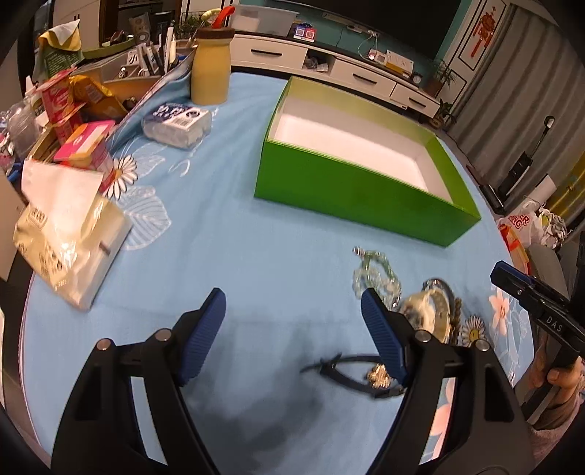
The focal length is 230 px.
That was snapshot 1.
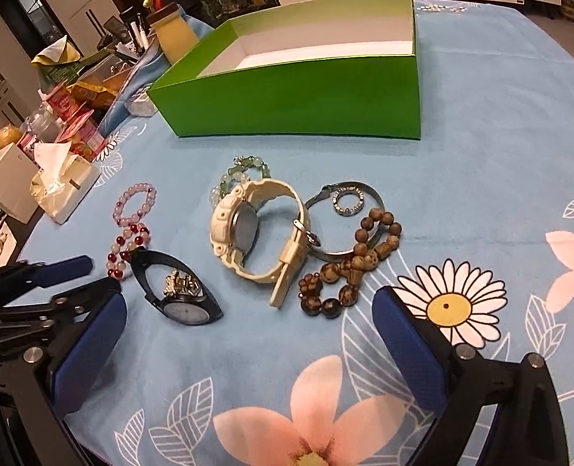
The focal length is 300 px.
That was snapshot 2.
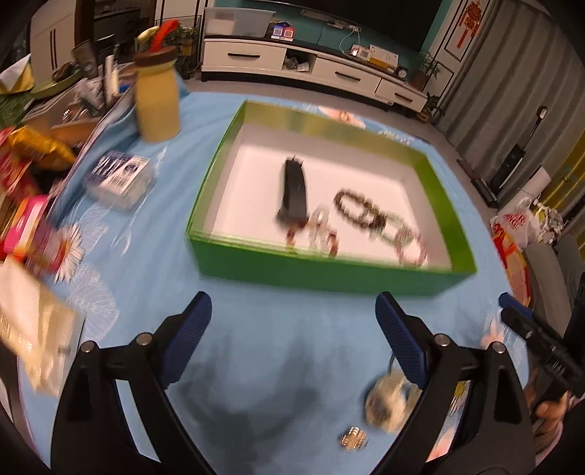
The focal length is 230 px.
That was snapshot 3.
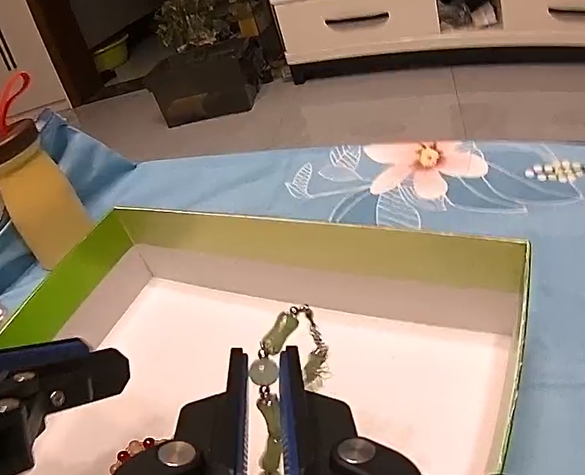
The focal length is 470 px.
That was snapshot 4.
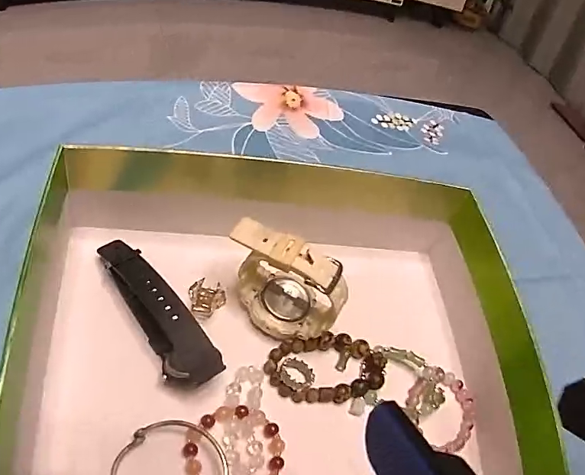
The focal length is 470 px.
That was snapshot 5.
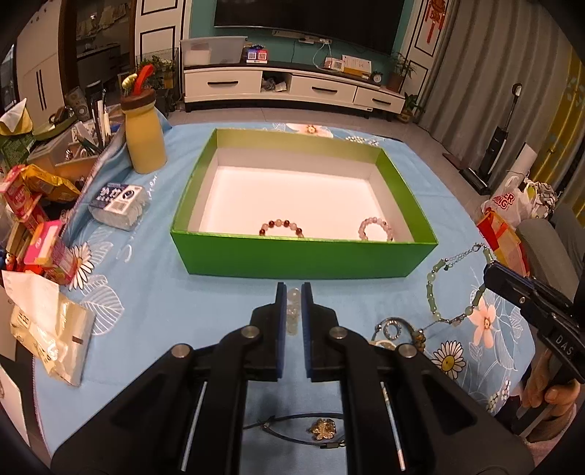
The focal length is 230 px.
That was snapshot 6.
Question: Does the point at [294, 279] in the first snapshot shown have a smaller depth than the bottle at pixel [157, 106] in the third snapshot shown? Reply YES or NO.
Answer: YES

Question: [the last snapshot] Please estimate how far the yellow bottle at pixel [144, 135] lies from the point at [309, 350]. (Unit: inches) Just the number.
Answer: 15

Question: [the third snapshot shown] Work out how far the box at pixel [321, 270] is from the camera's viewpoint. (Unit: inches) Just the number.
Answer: 6

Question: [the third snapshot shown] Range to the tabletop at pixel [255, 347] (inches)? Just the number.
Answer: 7

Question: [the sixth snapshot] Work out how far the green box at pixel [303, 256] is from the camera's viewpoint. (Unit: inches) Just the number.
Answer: 8

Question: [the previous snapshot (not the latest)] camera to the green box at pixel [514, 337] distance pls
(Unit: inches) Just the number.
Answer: 10

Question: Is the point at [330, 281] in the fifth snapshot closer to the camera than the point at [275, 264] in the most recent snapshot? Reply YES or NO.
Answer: NO

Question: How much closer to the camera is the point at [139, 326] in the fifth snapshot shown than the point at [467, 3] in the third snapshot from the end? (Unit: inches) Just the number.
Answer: 49

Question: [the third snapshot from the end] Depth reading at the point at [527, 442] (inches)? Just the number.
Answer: 8

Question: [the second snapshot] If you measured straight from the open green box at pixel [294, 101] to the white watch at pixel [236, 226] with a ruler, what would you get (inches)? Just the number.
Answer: 5

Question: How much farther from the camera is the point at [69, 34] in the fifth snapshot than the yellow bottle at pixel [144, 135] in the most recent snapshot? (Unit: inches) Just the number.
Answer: 40

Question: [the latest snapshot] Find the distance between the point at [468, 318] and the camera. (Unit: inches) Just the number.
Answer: 9

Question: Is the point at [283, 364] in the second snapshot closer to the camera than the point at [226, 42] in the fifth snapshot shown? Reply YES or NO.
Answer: YES

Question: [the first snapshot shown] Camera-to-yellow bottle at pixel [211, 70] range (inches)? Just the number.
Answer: 11

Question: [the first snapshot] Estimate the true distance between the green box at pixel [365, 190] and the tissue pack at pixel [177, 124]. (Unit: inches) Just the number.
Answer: 9

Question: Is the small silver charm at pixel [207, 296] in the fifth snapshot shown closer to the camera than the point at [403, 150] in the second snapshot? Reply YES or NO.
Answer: NO

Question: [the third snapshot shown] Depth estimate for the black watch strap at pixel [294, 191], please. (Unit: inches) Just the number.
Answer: 9

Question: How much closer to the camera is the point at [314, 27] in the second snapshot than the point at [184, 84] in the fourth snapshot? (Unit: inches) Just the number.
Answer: 54

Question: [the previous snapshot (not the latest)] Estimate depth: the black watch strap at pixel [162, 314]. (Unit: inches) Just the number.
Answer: 9

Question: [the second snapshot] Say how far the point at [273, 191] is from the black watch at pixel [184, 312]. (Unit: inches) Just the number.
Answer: 4

